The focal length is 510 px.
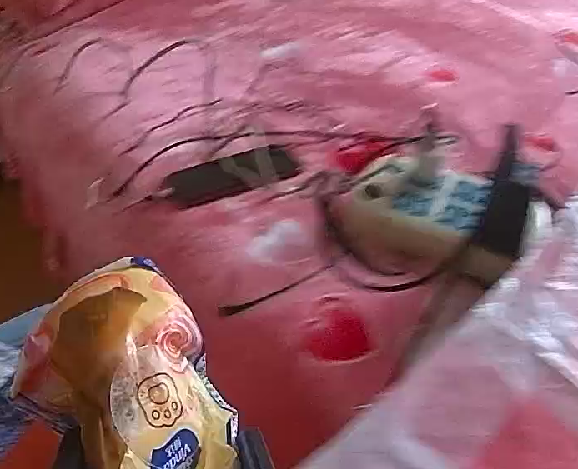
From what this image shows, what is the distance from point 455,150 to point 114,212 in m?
0.376

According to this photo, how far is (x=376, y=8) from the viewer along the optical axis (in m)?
0.958

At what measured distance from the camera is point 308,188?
1.652 ft

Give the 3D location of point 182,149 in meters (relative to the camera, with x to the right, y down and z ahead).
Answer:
(-0.119, -0.099, 0.580)

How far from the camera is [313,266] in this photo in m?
0.408

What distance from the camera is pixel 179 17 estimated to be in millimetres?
1105

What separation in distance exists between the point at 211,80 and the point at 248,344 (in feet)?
1.672

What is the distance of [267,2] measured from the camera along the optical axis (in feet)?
3.570

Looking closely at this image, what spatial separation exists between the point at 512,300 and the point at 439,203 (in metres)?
0.190

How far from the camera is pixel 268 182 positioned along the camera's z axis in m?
0.518

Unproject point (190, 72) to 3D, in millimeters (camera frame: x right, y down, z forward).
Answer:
(-147, -265, 792)

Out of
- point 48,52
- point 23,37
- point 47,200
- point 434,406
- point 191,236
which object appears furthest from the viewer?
point 23,37

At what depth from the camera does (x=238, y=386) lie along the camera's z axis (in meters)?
0.340

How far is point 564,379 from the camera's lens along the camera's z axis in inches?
8.24

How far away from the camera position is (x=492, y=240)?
371 millimetres

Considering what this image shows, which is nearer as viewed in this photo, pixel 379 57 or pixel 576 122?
pixel 576 122

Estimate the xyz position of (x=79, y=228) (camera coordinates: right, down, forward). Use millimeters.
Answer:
(-249, -11, 582)

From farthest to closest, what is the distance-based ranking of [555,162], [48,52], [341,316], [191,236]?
[48,52] → [555,162] → [191,236] → [341,316]

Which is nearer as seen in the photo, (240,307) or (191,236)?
(240,307)

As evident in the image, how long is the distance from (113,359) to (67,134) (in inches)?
26.88

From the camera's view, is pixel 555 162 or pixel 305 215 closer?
pixel 305 215

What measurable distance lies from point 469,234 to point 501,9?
0.780 metres

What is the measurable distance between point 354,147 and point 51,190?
1.416ft
